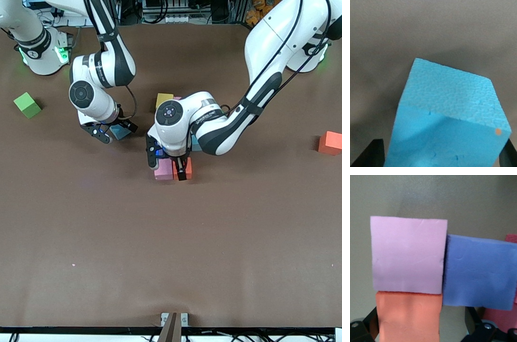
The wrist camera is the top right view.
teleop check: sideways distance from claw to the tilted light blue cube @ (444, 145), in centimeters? right 0.5 centimeters
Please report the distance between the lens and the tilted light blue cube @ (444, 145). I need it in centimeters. 10.0 centimeters
